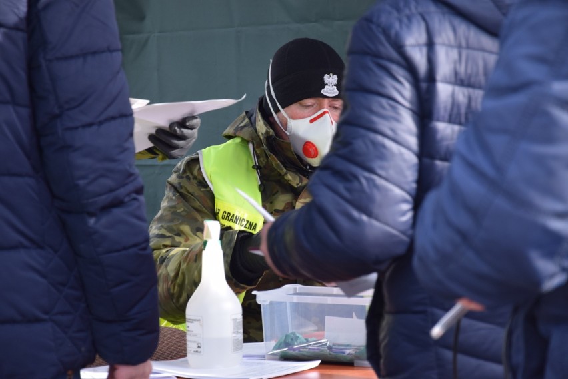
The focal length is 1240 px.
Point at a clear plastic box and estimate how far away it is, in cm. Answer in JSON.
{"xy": [314, 323], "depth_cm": 241.9}
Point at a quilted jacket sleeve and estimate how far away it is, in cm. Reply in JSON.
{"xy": [361, 171], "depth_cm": 179.2}
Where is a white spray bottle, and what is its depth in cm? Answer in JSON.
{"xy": [213, 311], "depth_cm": 227.9}
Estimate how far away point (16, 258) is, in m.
1.968
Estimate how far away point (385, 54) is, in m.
1.820
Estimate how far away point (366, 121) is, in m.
1.806
